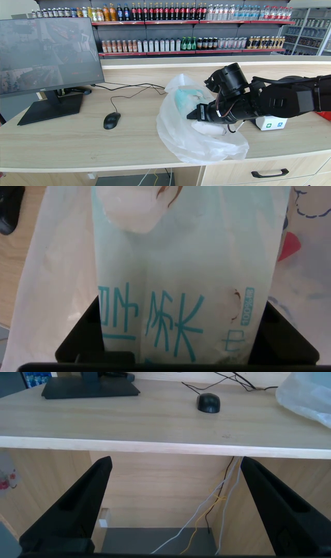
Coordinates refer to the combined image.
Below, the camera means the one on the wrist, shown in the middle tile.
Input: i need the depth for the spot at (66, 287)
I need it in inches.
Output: 9.7
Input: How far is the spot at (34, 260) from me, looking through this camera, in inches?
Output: 9.8
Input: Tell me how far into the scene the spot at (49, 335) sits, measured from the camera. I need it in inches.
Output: 9.7
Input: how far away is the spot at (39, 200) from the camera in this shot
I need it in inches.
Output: 9.8
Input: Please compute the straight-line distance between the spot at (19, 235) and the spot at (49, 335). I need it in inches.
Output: 6.3
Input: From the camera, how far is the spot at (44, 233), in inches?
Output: 9.8
